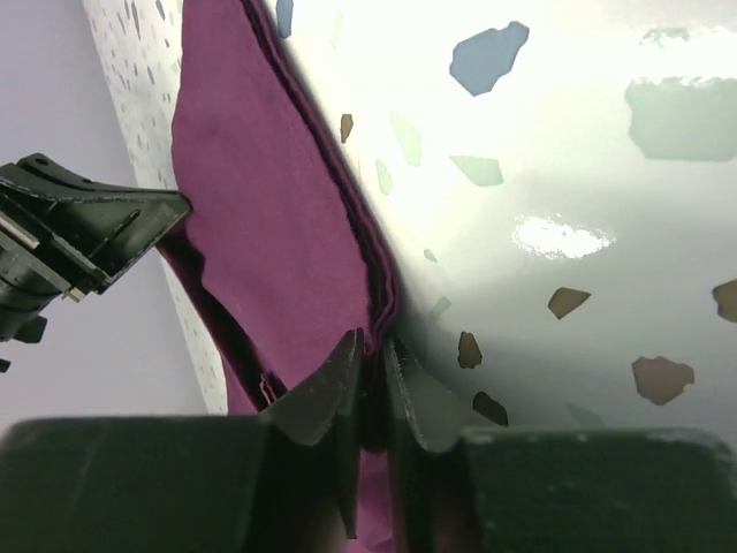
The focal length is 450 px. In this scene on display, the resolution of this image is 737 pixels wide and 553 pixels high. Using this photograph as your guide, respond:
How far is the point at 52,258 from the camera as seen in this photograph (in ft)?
1.018

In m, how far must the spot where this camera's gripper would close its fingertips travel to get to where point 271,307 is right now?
0.110

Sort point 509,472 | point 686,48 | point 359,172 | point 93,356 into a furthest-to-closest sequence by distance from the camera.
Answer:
point 93,356
point 359,172
point 686,48
point 509,472

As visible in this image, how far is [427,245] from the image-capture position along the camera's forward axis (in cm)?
12.1

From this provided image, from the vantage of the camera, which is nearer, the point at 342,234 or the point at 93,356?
the point at 342,234

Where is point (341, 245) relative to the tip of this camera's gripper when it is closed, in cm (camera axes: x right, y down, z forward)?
(-1.1, -3.1, 0.5)

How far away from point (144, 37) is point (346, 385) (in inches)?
12.90

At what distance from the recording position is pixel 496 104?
0.088m

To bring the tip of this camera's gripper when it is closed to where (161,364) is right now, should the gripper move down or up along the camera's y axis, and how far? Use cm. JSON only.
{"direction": "down", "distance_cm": 11.8}

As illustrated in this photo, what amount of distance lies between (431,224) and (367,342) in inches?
1.98

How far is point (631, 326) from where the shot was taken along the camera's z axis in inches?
3.13

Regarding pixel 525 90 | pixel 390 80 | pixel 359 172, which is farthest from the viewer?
pixel 359 172

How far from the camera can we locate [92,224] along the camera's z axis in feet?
1.036

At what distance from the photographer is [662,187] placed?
6.8cm

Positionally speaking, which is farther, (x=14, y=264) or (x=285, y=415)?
(x=14, y=264)

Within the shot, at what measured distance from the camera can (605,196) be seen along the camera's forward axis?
0.076m

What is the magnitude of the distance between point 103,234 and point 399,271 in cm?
27.5

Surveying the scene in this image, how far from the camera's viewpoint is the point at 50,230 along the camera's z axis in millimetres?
304

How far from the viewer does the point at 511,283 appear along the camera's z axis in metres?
0.100

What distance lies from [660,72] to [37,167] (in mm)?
377

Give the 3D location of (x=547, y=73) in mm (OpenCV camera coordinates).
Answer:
(29, -36, 78)

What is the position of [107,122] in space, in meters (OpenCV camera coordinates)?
(-0.359, -0.214, 0.595)

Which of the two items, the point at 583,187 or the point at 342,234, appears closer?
the point at 583,187

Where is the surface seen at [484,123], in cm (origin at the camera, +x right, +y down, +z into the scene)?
(2.2, -3.3, 9.2)

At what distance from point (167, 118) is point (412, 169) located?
28.5 centimetres

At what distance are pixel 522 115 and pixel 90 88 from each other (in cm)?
66.5

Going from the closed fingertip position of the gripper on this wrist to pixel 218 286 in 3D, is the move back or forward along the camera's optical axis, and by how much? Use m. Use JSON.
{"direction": "forward", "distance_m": 0.175}
